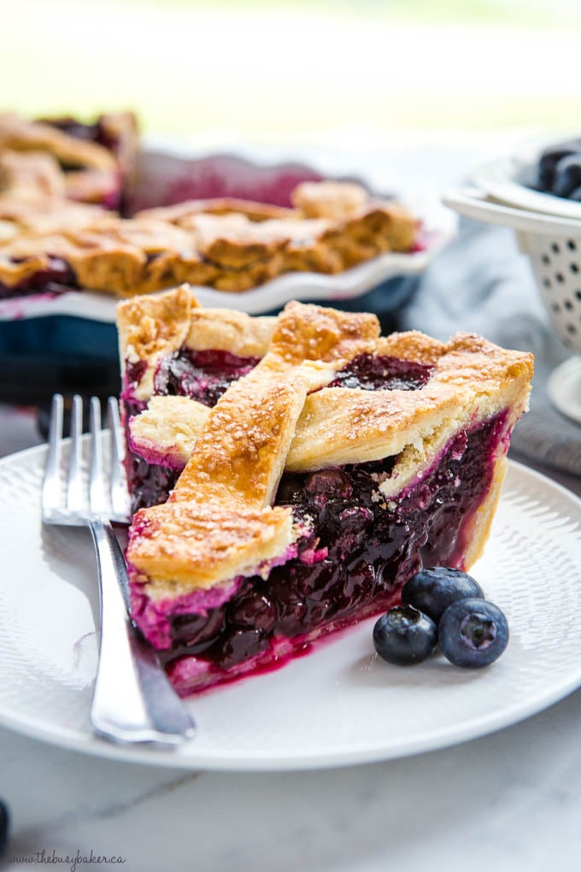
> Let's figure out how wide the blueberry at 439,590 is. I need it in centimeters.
1.9 cm
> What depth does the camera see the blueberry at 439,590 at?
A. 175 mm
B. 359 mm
B.
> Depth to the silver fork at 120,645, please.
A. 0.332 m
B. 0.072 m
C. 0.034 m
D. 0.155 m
A.
